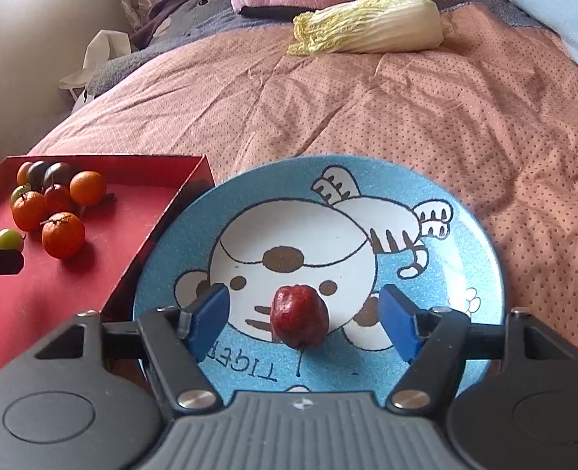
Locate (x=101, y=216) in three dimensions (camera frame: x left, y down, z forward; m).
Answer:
(0.166, -0.014, 0.290)

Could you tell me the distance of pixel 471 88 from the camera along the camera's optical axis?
29.8 centimetres

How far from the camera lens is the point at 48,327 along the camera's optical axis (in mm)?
214

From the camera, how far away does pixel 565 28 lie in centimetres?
30.1

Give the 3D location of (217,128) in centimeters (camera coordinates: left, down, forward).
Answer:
(7.3, -10.7, 35.0)

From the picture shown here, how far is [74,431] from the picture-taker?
45 millimetres

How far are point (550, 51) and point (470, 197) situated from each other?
13.48 inches

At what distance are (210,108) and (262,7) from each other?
0.313 metres

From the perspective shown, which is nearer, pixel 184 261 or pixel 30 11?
pixel 184 261

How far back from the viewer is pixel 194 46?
52.3 centimetres

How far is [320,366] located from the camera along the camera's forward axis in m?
0.180

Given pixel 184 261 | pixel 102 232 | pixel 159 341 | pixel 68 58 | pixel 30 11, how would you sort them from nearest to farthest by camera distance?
pixel 159 341, pixel 184 261, pixel 102 232, pixel 30 11, pixel 68 58

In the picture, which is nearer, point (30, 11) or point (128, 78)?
point (128, 78)

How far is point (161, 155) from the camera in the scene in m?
0.287

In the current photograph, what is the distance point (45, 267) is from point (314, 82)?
13.16 inches

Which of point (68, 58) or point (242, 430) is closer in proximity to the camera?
point (242, 430)

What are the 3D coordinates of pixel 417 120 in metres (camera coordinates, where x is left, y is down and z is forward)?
(-0.112, -0.099, 0.291)

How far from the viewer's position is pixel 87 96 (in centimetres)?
88.2

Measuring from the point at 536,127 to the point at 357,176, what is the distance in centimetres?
18.4

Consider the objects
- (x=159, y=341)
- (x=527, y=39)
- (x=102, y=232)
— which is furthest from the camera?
(x=527, y=39)

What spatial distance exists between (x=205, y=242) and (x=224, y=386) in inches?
3.89

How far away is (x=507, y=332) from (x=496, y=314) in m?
0.088

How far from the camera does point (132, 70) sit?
82.4 cm
